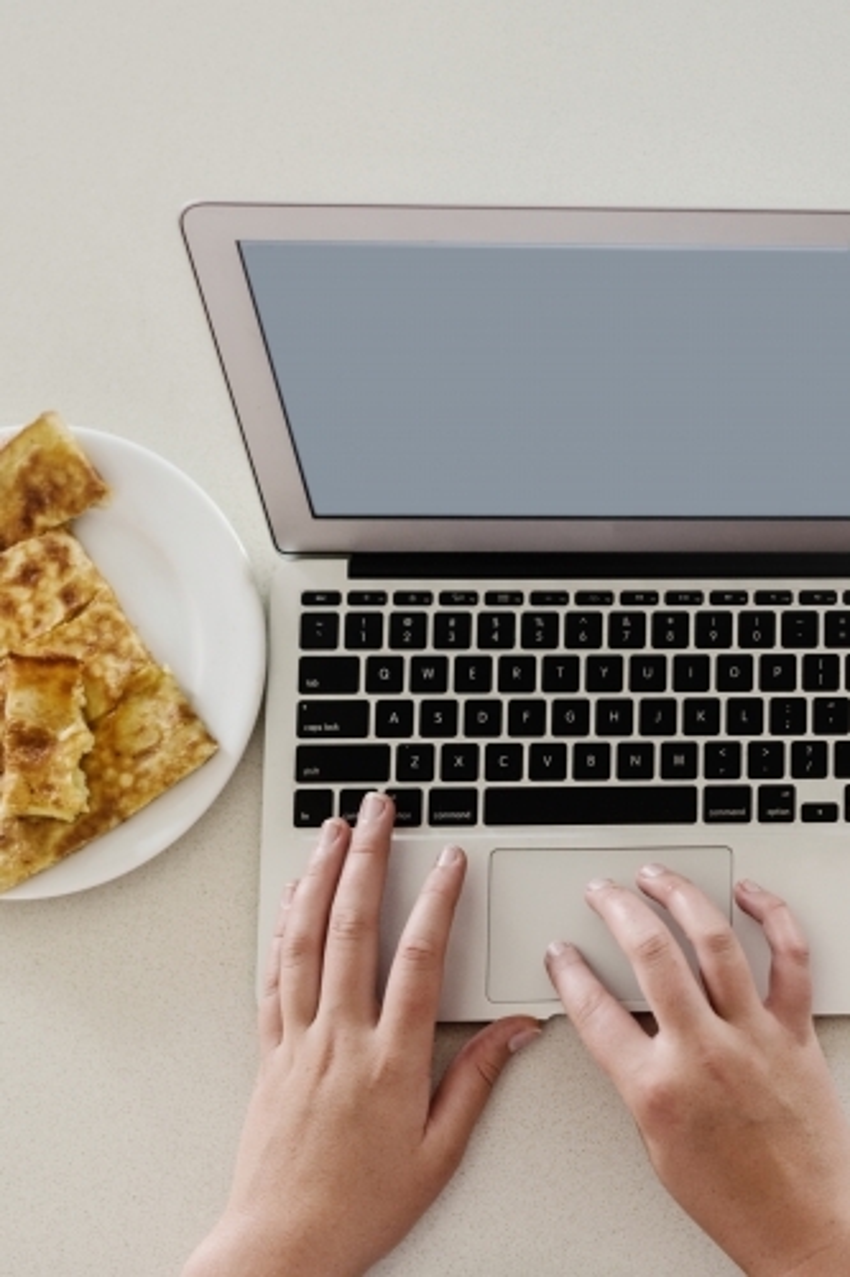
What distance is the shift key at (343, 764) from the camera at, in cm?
about 80.4 centimetres
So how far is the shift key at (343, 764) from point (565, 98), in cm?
about 33.5 centimetres
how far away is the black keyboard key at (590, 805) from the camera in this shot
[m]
about 0.805 metres
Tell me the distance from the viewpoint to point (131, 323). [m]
about 0.856 metres
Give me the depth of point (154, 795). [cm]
about 80.2 centimetres
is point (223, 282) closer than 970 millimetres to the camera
yes
